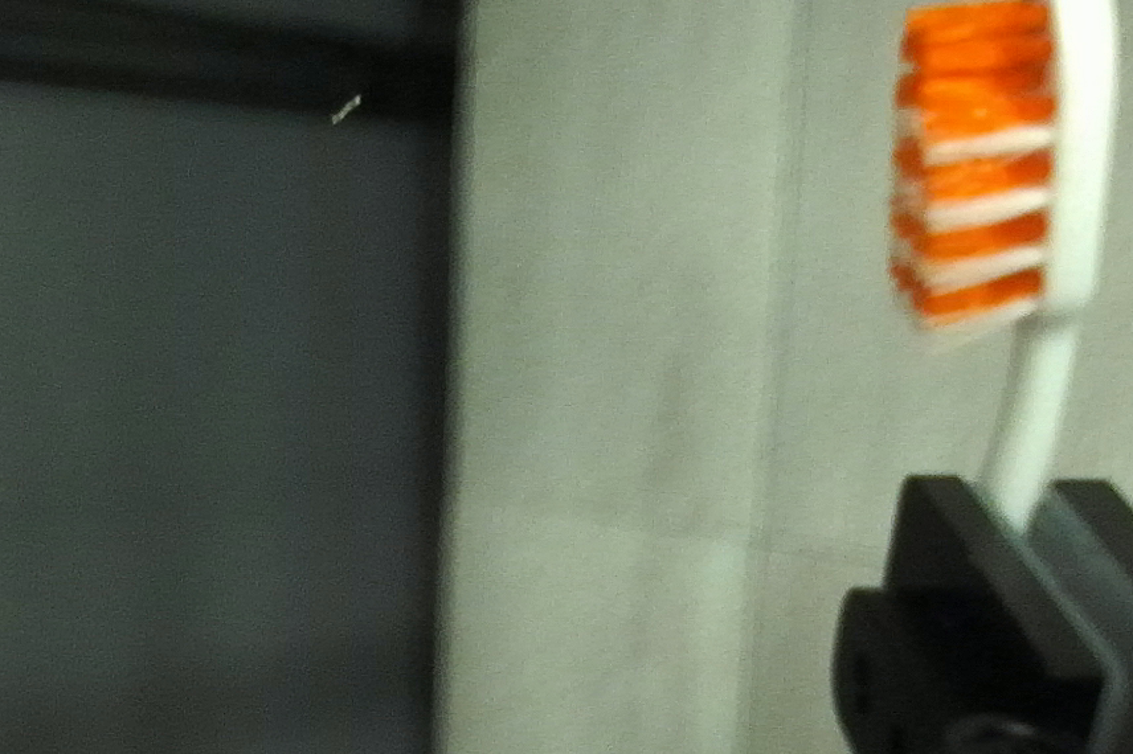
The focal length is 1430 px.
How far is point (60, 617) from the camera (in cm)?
56.5
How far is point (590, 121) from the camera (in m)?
0.527
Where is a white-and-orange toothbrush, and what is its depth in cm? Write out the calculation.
Location: (1005, 95)
Endpoints: (895, 240), (1099, 248)
Size in the image = sqrt((1099 - 895)**2 + (248 - 240)**2) = 204 px
True size ~ 1.7 cm
Depth = focal length * true size / size in the image = 1430 * 1.7 / 204 = 11.9 cm
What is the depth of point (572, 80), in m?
0.532
